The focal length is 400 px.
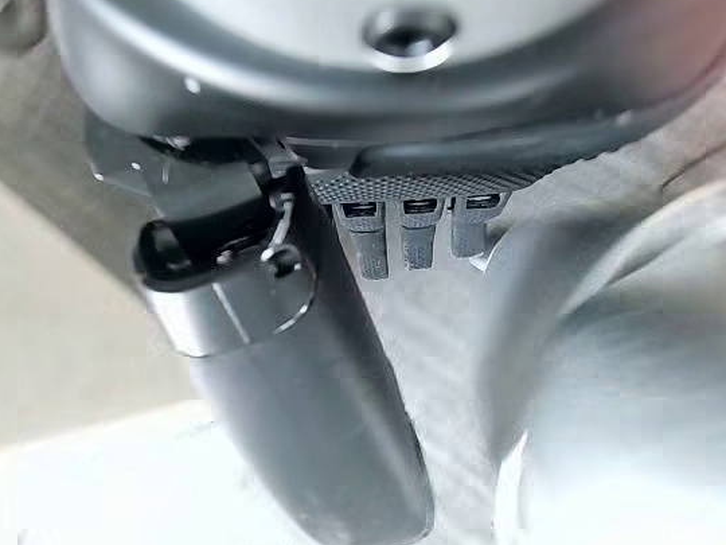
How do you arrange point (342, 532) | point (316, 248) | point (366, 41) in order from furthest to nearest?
point (342, 532), point (316, 248), point (366, 41)

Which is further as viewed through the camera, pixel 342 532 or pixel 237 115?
pixel 342 532

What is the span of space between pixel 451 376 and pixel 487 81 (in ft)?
1.979

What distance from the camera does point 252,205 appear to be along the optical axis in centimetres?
6.2

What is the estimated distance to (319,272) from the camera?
2.66 inches

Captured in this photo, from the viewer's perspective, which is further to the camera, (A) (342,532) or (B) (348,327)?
(A) (342,532)

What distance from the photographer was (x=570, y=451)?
0.143 m

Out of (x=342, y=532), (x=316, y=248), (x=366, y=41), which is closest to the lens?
(x=366, y=41)

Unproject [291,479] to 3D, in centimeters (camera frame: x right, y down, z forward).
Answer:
(-1.6, 4.6, 8.6)

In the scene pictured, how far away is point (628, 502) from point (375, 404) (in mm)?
96

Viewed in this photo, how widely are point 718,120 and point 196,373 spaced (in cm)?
73.4

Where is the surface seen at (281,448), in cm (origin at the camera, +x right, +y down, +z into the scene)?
(-1.7, 3.6, 8.0)

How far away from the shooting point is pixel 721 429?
0.111 metres

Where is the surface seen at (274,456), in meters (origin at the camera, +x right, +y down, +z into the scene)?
(-0.018, 0.038, 0.081)

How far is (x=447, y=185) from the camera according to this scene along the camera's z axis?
7.5 cm

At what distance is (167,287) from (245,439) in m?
0.037

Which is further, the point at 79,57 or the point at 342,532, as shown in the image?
the point at 342,532

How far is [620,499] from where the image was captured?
120 millimetres

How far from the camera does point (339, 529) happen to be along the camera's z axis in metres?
0.097

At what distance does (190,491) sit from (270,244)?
2.805 feet

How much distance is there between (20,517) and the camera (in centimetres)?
73.8

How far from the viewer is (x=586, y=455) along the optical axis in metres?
0.137
